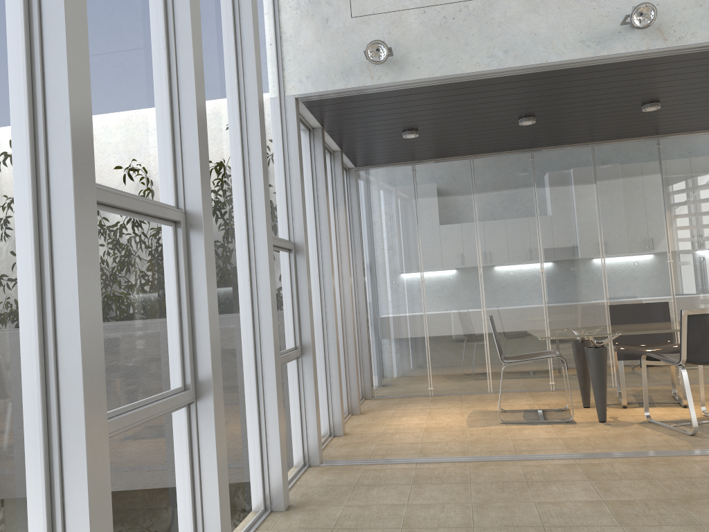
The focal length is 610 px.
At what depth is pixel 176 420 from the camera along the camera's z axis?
8.28ft

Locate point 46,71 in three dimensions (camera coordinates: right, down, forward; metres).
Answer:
(-0.90, -0.57, 1.79)

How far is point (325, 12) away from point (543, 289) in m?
3.89

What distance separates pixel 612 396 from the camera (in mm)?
6199

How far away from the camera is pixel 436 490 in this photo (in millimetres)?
3660

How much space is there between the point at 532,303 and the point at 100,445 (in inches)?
226

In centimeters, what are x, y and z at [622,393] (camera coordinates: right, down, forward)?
(244, 116, 558)

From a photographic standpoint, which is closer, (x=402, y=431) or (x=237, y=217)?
(x=237, y=217)

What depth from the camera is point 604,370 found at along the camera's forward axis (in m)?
5.08

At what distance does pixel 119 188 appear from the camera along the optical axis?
223cm

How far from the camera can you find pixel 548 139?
6480 mm

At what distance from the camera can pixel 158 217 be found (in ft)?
8.10

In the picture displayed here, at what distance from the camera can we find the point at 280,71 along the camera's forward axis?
4.54m

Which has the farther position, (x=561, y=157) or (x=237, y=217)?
(x=561, y=157)

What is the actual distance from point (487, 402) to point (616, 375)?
1301 mm

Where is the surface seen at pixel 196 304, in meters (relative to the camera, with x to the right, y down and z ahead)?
(-0.68, 0.17, 2.65)

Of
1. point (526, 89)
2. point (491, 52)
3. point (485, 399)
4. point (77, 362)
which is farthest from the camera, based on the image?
point (485, 399)

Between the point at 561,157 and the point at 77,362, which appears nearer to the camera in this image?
the point at 77,362

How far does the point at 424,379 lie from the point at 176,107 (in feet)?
16.4

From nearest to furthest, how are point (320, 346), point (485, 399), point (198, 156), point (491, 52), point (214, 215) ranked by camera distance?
point (198, 156) < point (214, 215) < point (491, 52) < point (320, 346) < point (485, 399)

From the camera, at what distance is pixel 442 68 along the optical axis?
435cm

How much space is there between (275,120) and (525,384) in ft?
13.8

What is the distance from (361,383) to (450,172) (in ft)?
8.67
